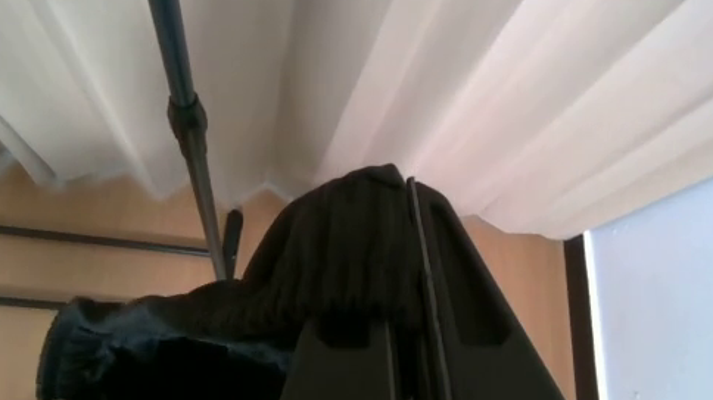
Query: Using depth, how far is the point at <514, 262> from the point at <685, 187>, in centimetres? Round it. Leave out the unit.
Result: 50
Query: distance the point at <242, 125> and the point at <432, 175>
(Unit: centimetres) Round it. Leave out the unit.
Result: 44
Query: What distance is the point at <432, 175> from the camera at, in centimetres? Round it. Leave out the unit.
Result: 110
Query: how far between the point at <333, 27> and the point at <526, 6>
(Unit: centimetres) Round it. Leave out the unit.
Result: 26
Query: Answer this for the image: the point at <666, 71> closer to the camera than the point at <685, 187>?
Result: Yes
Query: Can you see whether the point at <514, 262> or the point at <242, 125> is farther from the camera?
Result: point at <514, 262>
